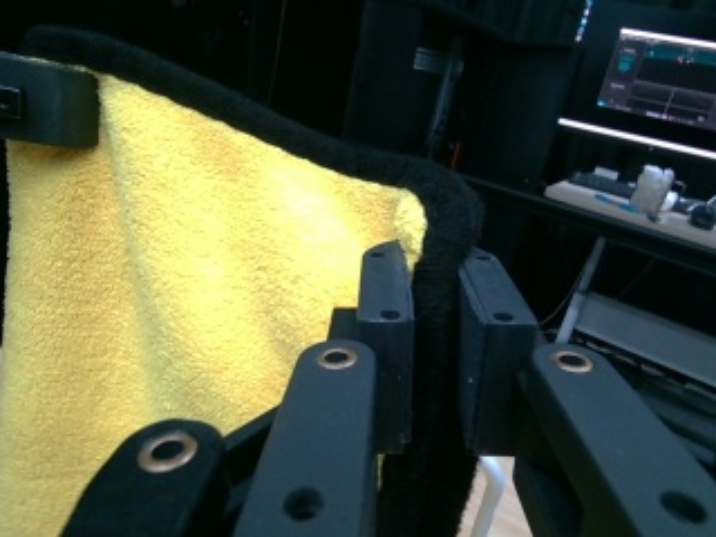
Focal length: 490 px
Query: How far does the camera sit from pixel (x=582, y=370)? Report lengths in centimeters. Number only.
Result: 6.5
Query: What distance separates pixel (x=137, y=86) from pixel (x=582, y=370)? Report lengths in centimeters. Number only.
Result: 15.2
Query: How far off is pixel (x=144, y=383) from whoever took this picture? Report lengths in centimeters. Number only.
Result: 15.4
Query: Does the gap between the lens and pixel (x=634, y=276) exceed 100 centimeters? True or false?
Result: true
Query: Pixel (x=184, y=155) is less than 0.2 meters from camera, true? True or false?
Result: true
